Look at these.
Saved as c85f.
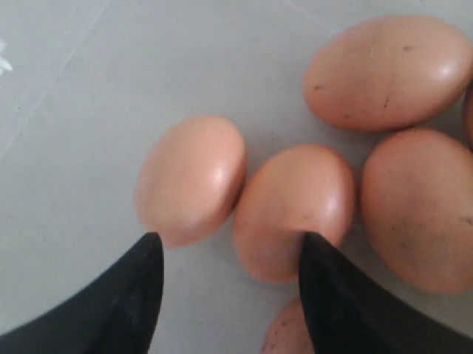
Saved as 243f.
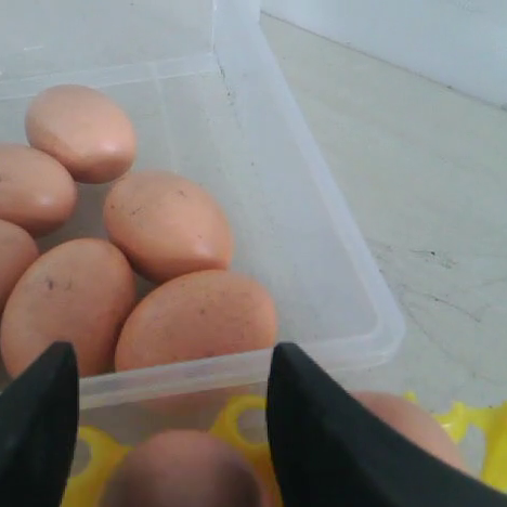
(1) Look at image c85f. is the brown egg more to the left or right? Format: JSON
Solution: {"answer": "right"}
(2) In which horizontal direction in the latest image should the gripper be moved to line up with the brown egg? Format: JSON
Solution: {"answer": "left"}
